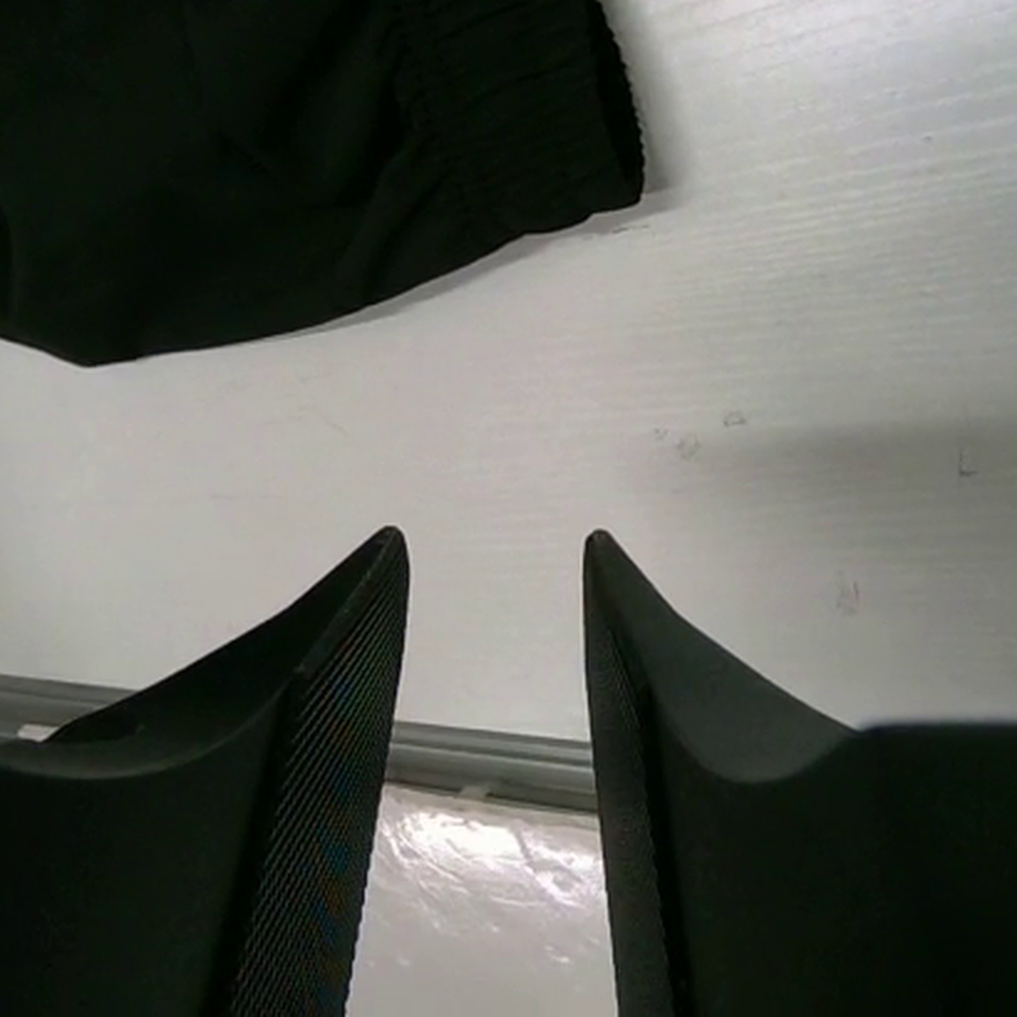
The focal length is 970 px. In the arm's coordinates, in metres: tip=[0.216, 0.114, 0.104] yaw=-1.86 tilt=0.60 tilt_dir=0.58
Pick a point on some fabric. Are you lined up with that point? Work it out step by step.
Fabric: at (100, 93)
Going straight down, the gripper lands at: (701, 332)
Gap right in the image ≈ -0.145 m
Gap up in the image ≈ 0.046 m
Image right, in the arm's axes = (cos(yaw), sin(yaw)) = (cos(-1.86), sin(-1.86)) = (-0.285, -0.958)
Image up, in the arm's axes = (-sin(yaw), cos(yaw)) = (0.958, -0.285)
Move = gap right × image right + gap up × image up = -0.145 × (-0.285, -0.958) + 0.046 × (0.958, -0.285) = (0.085, 0.126) m
Target = tip + move = (0.216, 0.114) + (0.085, 0.126) = (0.301, 0.240) m
Distance to move = √(0.085² + 0.126²) = 0.152 m
Lined up (within 0.02 m)? 0.152 ≥ 0.02, so no
